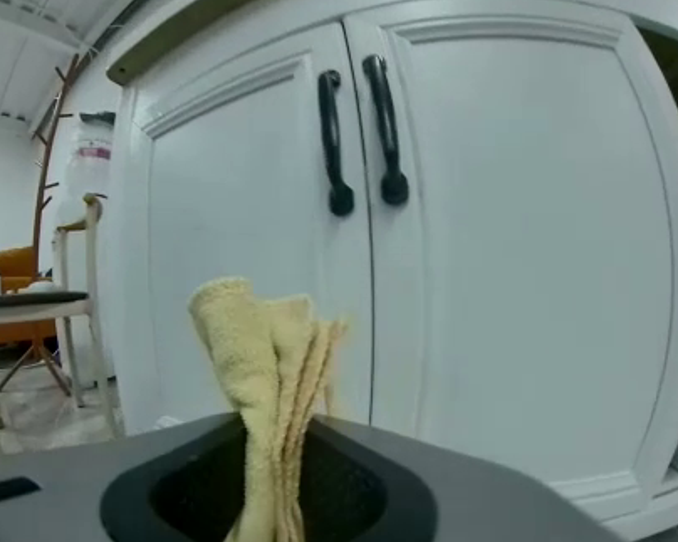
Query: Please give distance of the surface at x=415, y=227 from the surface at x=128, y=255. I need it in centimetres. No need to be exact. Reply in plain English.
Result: Around 31 cm, point to point.
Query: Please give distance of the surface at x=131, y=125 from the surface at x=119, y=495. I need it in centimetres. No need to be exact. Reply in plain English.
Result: Around 41 cm, point to point.
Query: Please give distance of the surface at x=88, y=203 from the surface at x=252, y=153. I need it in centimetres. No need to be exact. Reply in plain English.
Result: Around 60 cm, point to point.
